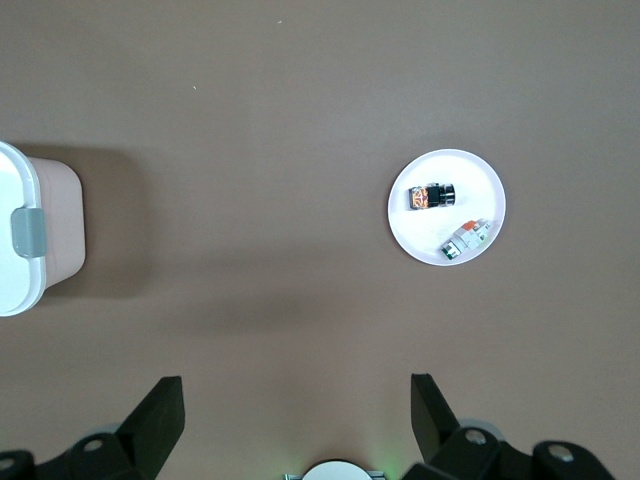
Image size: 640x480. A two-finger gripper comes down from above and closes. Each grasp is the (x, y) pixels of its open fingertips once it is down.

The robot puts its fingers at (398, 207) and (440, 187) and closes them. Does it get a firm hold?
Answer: No

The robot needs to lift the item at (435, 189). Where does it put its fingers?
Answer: [[427, 178], [432, 211]]

